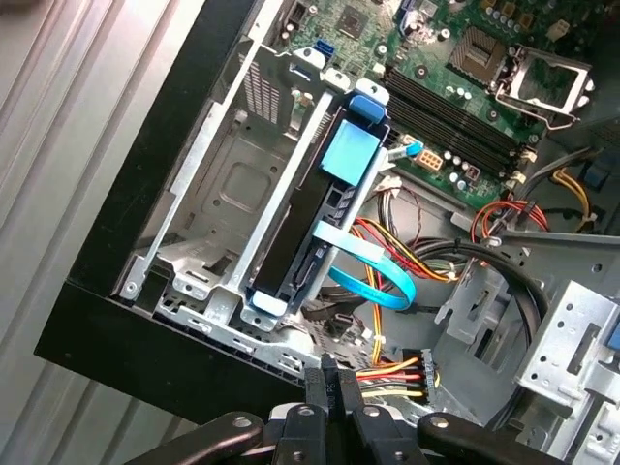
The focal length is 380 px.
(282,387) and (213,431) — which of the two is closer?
(213,431)

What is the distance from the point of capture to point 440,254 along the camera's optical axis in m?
0.302

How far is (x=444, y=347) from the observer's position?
33.2 cm

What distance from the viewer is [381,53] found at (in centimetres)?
31.9

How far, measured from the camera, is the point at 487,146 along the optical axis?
332 mm

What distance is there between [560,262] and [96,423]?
391mm

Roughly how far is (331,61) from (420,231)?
0.165 metres

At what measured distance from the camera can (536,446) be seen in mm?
205

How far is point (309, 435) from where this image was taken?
9.6 centimetres

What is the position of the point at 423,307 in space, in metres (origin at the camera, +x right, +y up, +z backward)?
(0.103, -0.063, -0.346)

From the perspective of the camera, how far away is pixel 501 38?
33.0 centimetres

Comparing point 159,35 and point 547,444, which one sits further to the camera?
point 159,35

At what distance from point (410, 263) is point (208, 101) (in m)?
0.180

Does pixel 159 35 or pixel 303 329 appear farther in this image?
pixel 159 35

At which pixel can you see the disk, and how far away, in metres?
(320, 208), 0.188 metres

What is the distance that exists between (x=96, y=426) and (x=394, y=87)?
1.274 feet

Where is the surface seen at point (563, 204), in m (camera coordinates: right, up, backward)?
(0.238, 0.031, -0.356)

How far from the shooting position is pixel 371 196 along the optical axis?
1.103ft
